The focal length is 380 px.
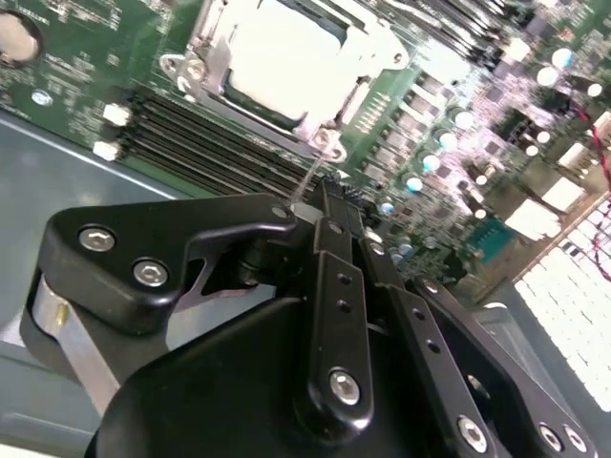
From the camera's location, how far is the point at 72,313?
2.71 inches

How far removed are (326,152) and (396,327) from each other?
0.429ft

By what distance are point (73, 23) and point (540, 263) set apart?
0.259m

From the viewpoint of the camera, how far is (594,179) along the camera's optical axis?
189mm

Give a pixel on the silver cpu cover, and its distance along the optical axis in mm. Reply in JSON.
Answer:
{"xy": [211, 57], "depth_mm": 175}

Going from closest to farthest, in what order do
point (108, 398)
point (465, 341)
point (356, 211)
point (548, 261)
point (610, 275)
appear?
point (108, 398), point (465, 341), point (356, 211), point (610, 275), point (548, 261)

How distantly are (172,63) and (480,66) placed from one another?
0.476ft

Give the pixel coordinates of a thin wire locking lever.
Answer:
(306, 180)

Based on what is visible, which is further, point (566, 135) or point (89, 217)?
point (566, 135)

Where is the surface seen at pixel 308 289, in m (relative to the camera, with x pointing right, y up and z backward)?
(0.001, -0.015, -0.088)

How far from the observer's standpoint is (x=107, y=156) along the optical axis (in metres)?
0.188

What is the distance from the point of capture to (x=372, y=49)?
17.4cm

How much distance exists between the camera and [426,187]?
0.217m

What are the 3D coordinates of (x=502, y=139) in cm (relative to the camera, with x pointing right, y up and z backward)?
(10.6, 4.7, -20.1)

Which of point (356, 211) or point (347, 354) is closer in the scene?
point (347, 354)

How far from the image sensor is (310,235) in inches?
4.57

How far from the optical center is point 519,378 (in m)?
0.090

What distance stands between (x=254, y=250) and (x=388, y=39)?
128 millimetres

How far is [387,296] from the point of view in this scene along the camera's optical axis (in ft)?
0.318
